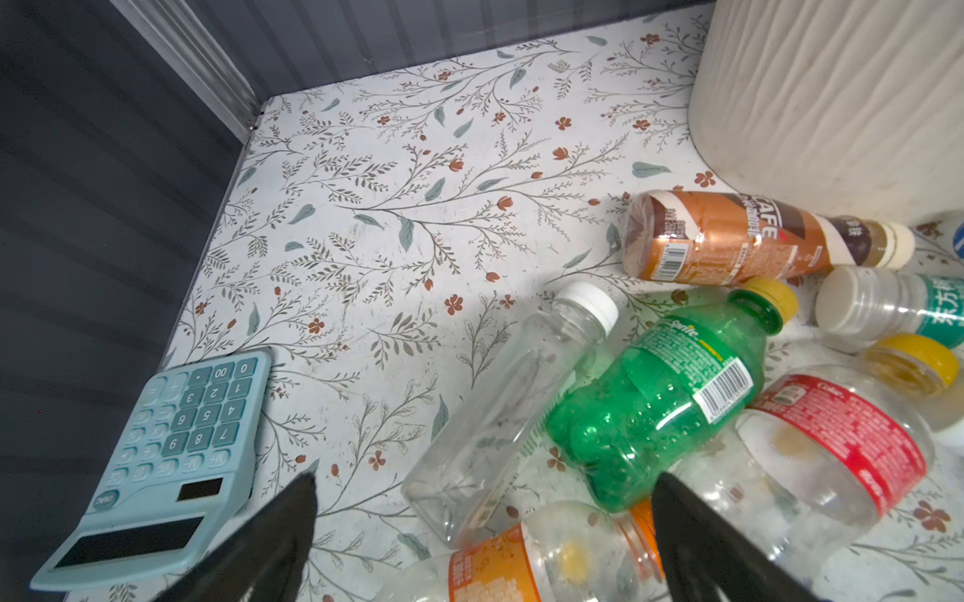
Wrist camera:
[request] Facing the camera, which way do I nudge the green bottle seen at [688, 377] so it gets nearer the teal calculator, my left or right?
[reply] Right
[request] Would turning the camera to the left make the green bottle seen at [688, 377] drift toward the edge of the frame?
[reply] Yes
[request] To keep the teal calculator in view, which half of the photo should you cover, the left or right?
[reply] Right
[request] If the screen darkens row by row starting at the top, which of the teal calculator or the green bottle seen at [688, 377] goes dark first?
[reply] The green bottle
